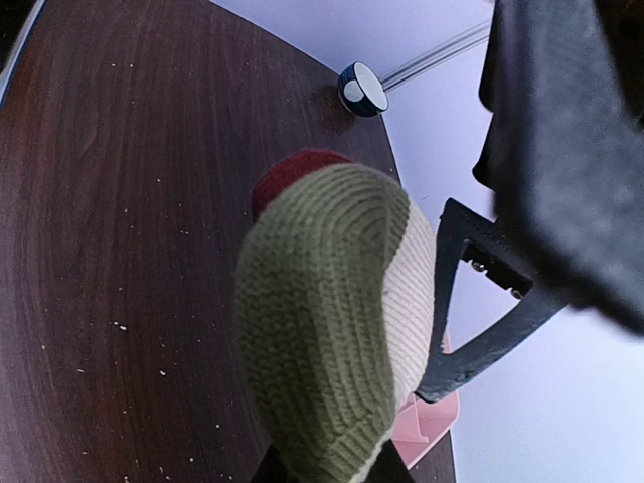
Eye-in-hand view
Depth-wise, of the spot at pixel <122, 320> and the spot at pixel <221, 223>, the nearer is the spot at pixel <122, 320>.
In camera coordinates, the spot at pixel <54, 302> has a depth of 0.198m.
The depth of the spot at pixel <566, 432> is 0.475m.
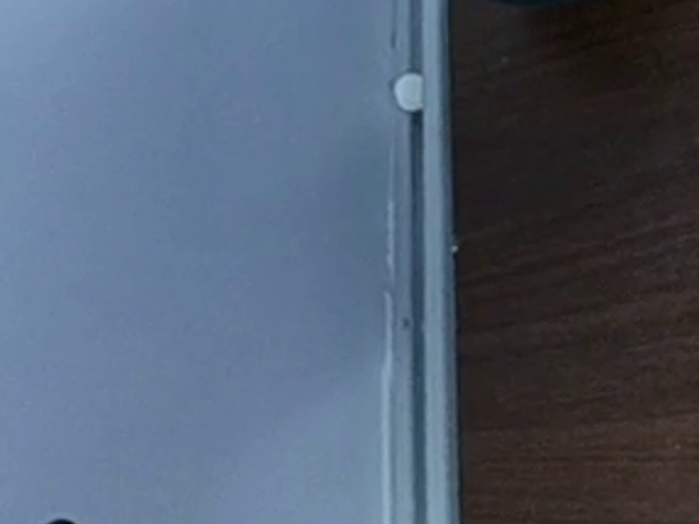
Depth-wise, of the spot at pixel <179, 62> and the spot at pixel <646, 466>, the nearer is the spot at pixel <646, 466>.
In camera coordinates, the spot at pixel <398, 145> has a depth of 0.364m.
The depth of the spot at pixel <407, 513> is 0.299m.
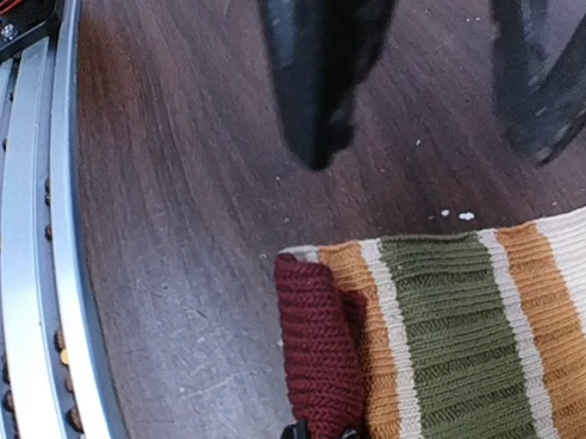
Depth-wise, of the spot at pixel <410, 127> and the spot at pixel <123, 6>, the nearer is the spot at pixel <410, 127>.
In camera coordinates, the spot at pixel <188, 199> has a depth of 0.139m.
The depth of the spot at pixel <549, 355> is 0.096m.
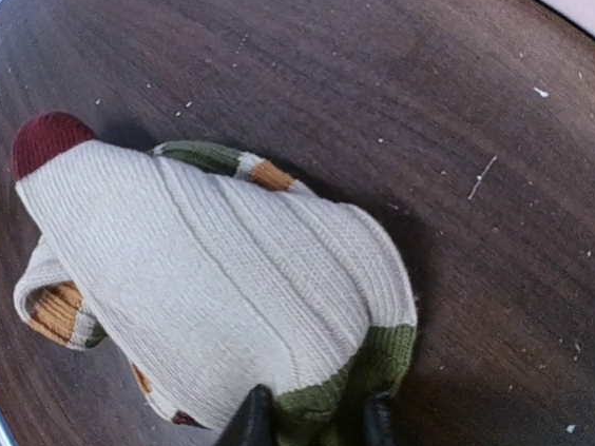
Depth-wise, of the spot at pixel <209, 2> and the spot at pixel <256, 359>, the nearer is the spot at pixel <256, 359>.
In camera coordinates, the spot at pixel <304, 88> has a depth of 0.126m.
The depth of the spot at pixel <285, 296> is 0.081m.
